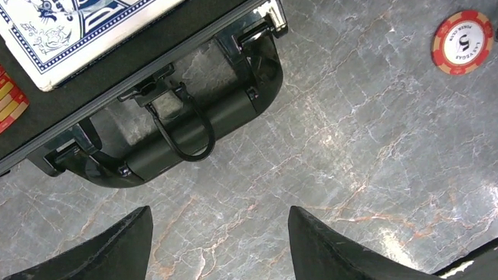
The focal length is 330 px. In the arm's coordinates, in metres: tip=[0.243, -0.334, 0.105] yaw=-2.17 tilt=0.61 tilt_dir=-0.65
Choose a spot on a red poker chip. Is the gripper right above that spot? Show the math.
Red poker chip: pixel (463, 39)
Going straight down, the gripper lands at: (216, 165)
Error right in the image ≈ 0.165 m
Error up in the image ≈ 0.086 m
Image right, in the arm's axes = (cos(yaw), sin(yaw)) = (cos(-2.17), sin(-2.17)) = (-0.564, -0.826)
Image up, in the arm's axes = (-sin(yaw), cos(yaw)) = (0.826, -0.564)
Move = error right · image right + error up · image up = 0.165 · (-0.564, -0.826) + 0.086 · (0.826, -0.564) = (-0.022, -0.185) m
New position = tip + move = (0.243, -0.334) + (-0.022, -0.185) = (0.221, -0.519) m
Distance to move = √((-0.022)² + (-0.185)²) = 0.186 m
Lined up (within 0.02 m)? 0.186 ≥ 0.02, so no
